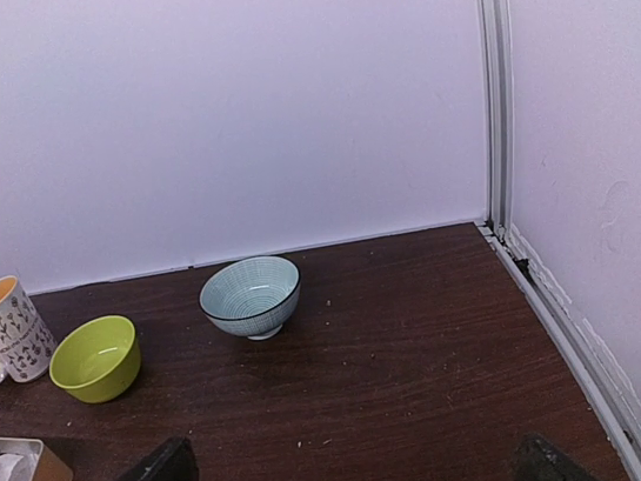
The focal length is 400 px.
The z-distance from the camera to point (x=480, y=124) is 52.2 cm.
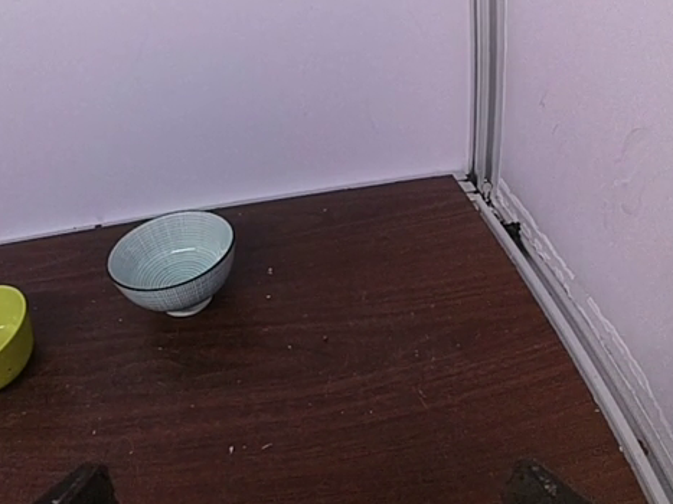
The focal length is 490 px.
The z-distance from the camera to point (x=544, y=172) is 45.9 cm.
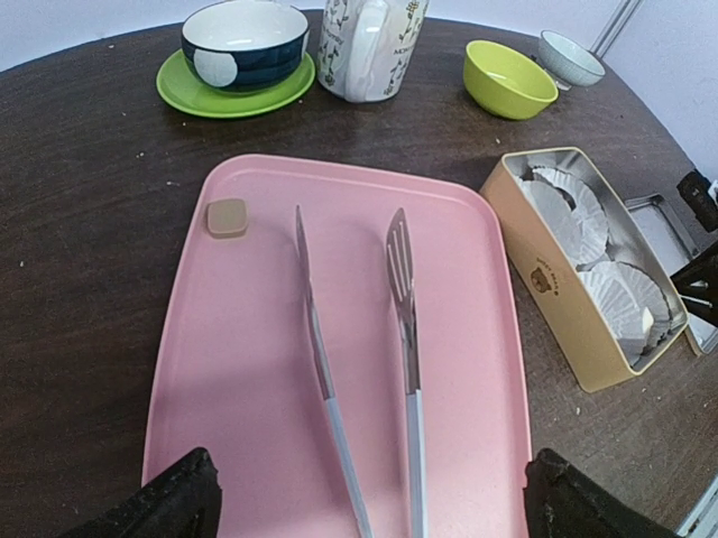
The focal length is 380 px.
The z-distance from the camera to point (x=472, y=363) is 23.4 cm.
